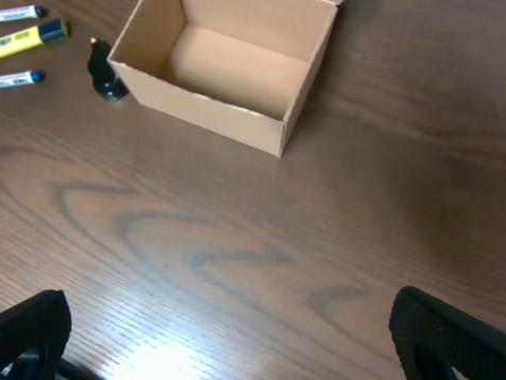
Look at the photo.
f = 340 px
[request] How far must the end effector travel sideways and vertically to aim directly at the box seen at (214, 59) in meters? A rough figure will do.
[reply] 0.02 m left, then 0.04 m up
[request] Ignoring left-right and up-down, how far ahead of the fingers along the approach axis is the box seen at (214, 59) in meters? A rough figure will do.
[reply] 0.40 m
